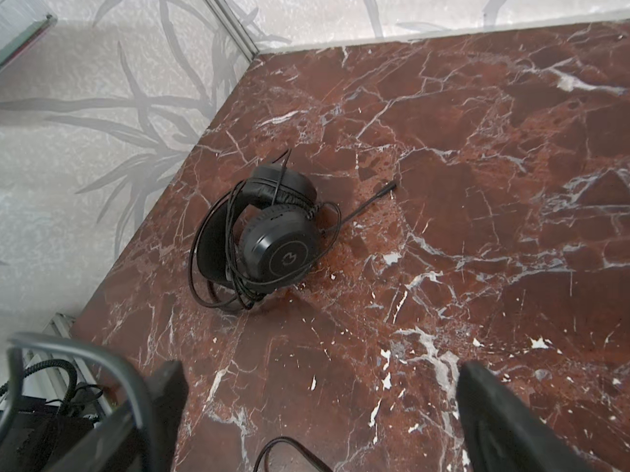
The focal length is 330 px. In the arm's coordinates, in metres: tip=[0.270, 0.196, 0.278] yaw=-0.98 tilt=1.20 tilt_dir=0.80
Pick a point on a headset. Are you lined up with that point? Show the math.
Headset: pixel (262, 264)
Where the gripper would land if it went straight down: (460, 435)
Offset right in the image ≈ -0.165 m
Offset up in the image ≈ 0.156 m
Image right, in the arm's axes = (cos(yaw), sin(yaw)) = (cos(-0.98), sin(-0.98)) = (0.557, -0.830)
Image up, in the arm's axes = (-sin(yaw), cos(yaw)) = (0.830, 0.557)
Move = offset right * image right + offset up * image up = -0.165 * (0.557, -0.830) + 0.156 * (0.830, 0.557) = (0.038, 0.224) m
New position = tip + move = (0.270, 0.196) + (0.038, 0.224) = (0.308, 0.420) m
Length of the move = sqrt(0.038^2 + 0.224^2) = 0.227 m
Lined up (within 0.02 m)? 0.227 >= 0.02, so no
